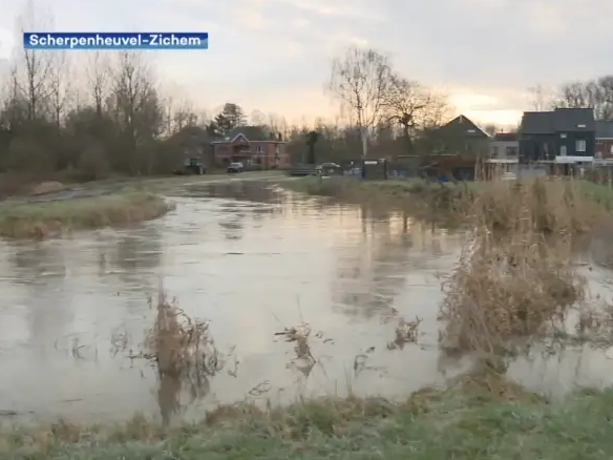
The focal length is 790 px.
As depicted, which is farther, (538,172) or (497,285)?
(538,172)

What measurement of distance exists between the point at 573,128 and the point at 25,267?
6381 cm

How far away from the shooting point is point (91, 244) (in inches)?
761

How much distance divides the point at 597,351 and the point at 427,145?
46033mm

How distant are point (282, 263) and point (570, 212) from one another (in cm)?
656

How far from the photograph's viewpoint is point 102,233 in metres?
21.9

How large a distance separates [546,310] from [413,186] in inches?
1106

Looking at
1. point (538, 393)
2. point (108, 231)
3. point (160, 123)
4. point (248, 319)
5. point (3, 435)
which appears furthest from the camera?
point (160, 123)

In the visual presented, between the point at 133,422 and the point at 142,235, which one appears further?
the point at 142,235

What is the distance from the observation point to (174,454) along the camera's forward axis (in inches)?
175

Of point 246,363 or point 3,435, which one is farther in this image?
point 246,363

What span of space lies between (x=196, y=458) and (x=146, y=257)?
12666 millimetres

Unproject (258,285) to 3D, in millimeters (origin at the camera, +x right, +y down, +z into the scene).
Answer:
(-782, 905, 12973)

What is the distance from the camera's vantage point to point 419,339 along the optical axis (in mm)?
9094

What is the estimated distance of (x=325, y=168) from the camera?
6611 cm

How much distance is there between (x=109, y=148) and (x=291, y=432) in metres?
58.6

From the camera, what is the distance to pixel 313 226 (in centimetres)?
2378

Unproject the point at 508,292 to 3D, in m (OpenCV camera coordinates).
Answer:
(2.39, 0.74, 9.23)

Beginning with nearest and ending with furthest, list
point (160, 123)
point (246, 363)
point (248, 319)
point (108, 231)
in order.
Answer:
point (246, 363), point (248, 319), point (108, 231), point (160, 123)

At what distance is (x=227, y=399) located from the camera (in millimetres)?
6984

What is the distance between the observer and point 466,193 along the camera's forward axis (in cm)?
1379

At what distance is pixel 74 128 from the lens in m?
59.1

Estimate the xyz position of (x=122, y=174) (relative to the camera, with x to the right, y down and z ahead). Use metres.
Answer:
(-14.36, -4.30, 62.09)
